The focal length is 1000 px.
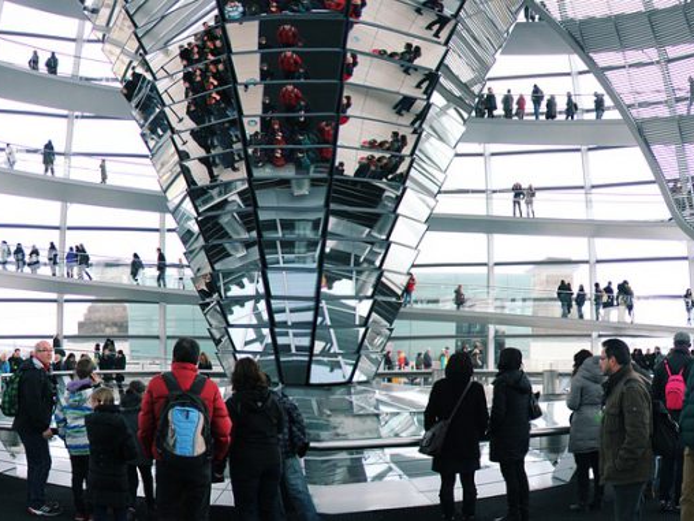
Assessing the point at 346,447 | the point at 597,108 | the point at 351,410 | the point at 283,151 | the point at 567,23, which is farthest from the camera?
the point at 597,108

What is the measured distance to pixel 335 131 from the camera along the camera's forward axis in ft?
39.6

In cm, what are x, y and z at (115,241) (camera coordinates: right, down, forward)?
(-770, -64, 3311)

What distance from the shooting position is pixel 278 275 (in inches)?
500

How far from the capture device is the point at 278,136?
12038 mm

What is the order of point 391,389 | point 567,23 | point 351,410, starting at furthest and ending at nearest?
point 567,23 > point 391,389 > point 351,410

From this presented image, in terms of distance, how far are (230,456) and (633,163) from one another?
29.4m

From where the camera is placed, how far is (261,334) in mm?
13090

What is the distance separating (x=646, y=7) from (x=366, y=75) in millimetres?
13298

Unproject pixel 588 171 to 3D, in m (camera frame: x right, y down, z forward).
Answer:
(8.26, -3.04, 34.28)

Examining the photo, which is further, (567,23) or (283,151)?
(567,23)

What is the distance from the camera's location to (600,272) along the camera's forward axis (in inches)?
1334

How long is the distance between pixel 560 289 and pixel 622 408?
25.0 m

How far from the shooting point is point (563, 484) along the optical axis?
9789 millimetres

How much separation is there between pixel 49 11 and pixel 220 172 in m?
19.2

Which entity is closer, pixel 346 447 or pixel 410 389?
pixel 346 447

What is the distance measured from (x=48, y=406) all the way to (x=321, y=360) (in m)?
5.19

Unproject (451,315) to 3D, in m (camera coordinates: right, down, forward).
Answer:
(3.06, 1.60, 29.24)

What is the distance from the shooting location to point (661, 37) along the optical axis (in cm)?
2308

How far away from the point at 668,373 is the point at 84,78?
22716mm

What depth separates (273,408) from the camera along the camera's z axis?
6522 millimetres

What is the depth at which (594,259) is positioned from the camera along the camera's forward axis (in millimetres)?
33969

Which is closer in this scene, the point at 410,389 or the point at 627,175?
the point at 410,389
